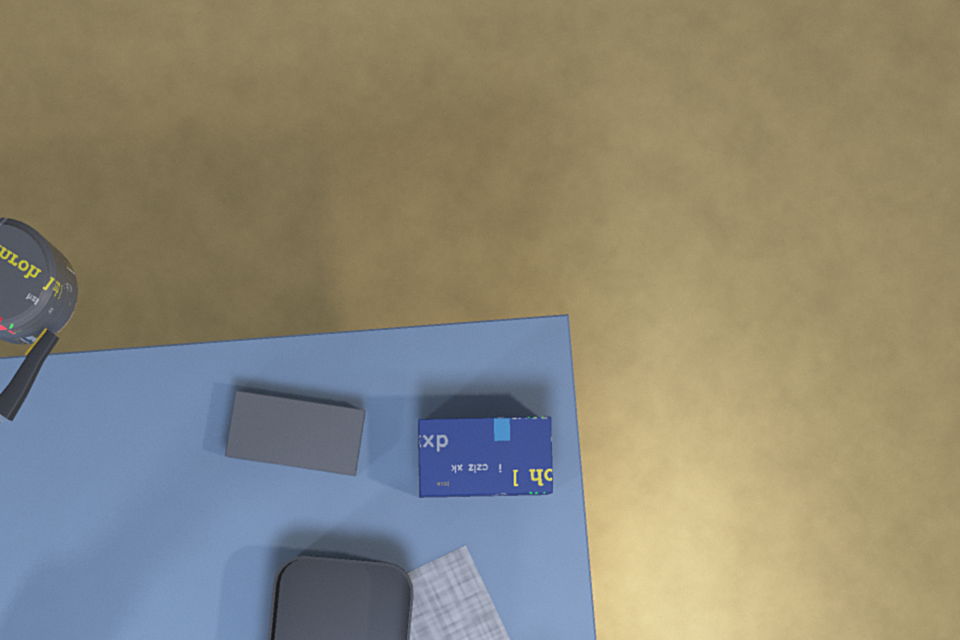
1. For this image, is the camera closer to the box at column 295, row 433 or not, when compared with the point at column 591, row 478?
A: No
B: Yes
B
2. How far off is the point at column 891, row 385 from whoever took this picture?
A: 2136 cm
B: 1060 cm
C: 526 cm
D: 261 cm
D
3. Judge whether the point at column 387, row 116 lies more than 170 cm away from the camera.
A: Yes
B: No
A
